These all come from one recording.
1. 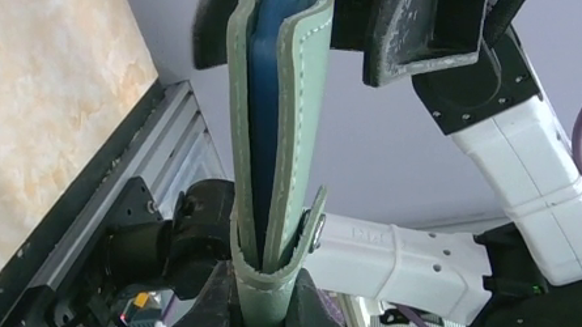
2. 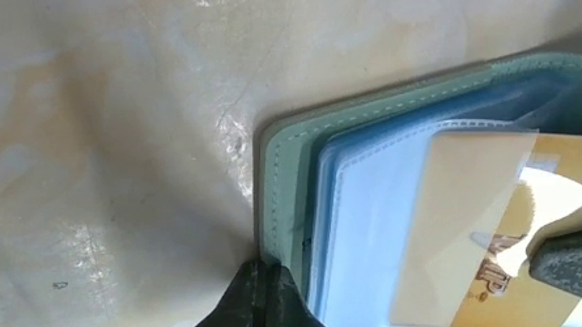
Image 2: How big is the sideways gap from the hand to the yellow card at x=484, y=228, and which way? Right 6.1 centimetres
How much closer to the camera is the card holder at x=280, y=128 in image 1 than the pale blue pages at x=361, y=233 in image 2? 4.7 centimetres
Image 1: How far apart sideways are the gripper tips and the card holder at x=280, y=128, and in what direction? Right 0.3 centimetres
